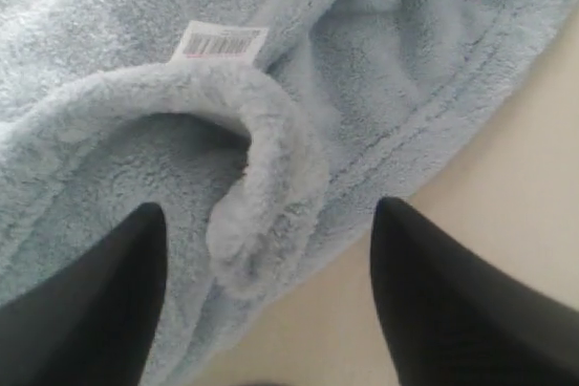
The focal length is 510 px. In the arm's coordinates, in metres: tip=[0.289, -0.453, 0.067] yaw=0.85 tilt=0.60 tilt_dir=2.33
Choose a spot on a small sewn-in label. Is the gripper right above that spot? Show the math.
Small sewn-in label: pixel (205, 41)
Spot straight below the gripper: (270, 259)
Offset right in the image: about -0.022 m
Offset up in the image: about 0.078 m
Image right, in the arm's axes = (cos(yaw), sin(yaw)) = (cos(0.85), sin(0.85)) = (0.660, 0.751)
Image up, in the arm's axes = (-sin(yaw), cos(yaw)) = (-0.751, 0.660)
Move = offset right * image right + offset up * image up = -0.022 * (0.660, 0.751) + 0.078 * (-0.751, 0.660) = (-0.073, 0.035) m
Goal = tip + move = (0.289, -0.453) + (-0.073, 0.035) = (0.216, -0.418) m
Length of the move = sqrt((-0.073)^2 + 0.035^2) = 0.081 m
Lined up (within 0.02 m)? 0.081 >= 0.02, so no
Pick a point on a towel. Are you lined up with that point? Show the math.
Towel: pixel (408, 9)
Spot straight below the gripper: (270, 259)
Offset right in the image: about 0.061 m
Offset up in the image: about 0.102 m
Image right, in the arm's axes = (cos(yaw), sin(yaw)) = (cos(0.85), sin(0.85)) = (0.660, 0.751)
Image up, in the arm's axes = (-sin(yaw), cos(yaw)) = (-0.751, 0.660)
Move = offset right * image right + offset up * image up = 0.061 * (0.660, 0.751) + 0.102 * (-0.751, 0.660) = (-0.036, 0.113) m
Goal = tip + move = (0.289, -0.453) + (-0.036, 0.113) = (0.253, -0.340) m
Length of the move = sqrt((-0.036)^2 + 0.113^2) = 0.119 m
Lined up (within 0.02 m)? 0.119 >= 0.02, so no
